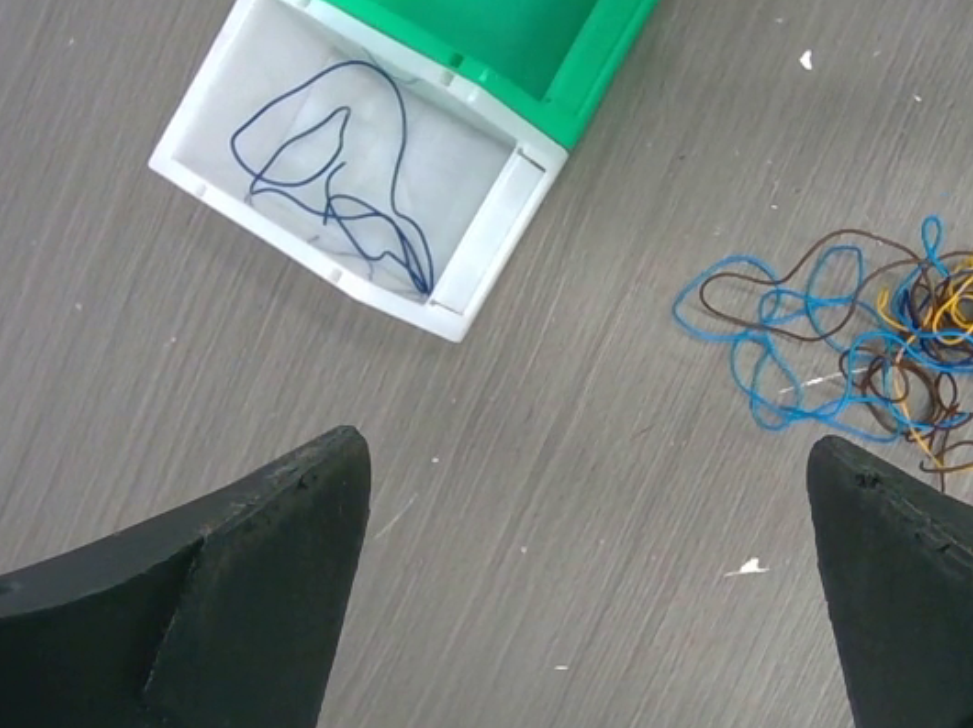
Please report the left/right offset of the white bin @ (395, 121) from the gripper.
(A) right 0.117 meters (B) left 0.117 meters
(B)
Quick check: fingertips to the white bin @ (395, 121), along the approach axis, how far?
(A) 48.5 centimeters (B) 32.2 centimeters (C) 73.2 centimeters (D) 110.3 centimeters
(B)
